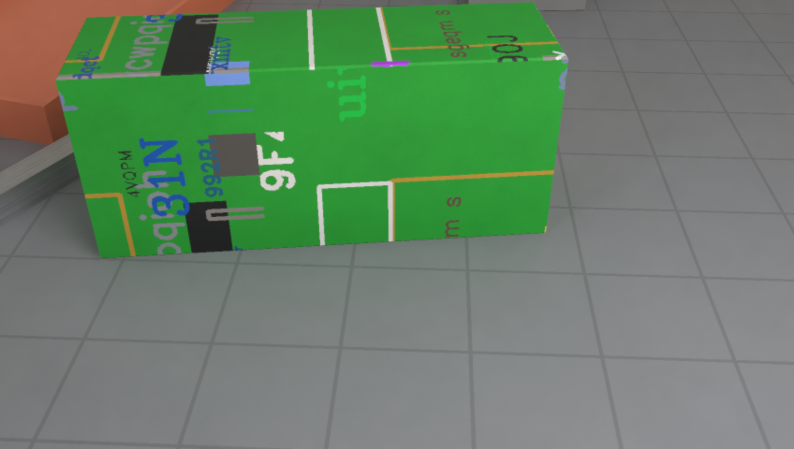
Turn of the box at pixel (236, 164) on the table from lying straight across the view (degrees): 6
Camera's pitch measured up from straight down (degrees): 54
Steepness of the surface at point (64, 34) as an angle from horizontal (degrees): 0
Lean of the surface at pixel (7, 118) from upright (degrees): 0
